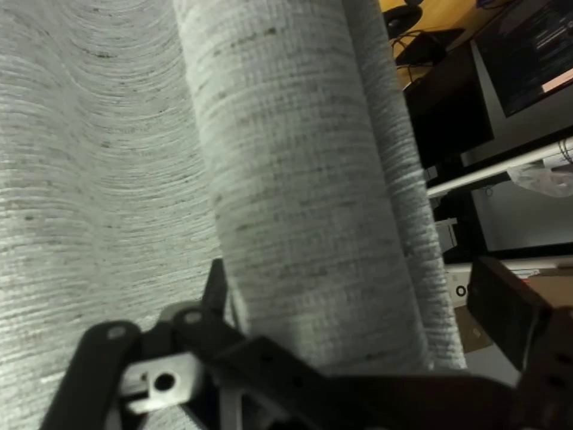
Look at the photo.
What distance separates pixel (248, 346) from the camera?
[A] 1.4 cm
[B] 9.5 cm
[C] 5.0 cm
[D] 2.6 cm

[B] 9.5 cm

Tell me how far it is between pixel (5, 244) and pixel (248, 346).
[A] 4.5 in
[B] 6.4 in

[A] 4.5 in

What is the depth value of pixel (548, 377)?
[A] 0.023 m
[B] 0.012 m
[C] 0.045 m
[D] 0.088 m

[D] 0.088 m

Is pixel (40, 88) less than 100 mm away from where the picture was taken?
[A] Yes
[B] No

[B] No

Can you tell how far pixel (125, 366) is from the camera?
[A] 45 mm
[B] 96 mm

[B] 96 mm

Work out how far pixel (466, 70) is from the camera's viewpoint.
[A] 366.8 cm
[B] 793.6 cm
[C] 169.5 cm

[C] 169.5 cm

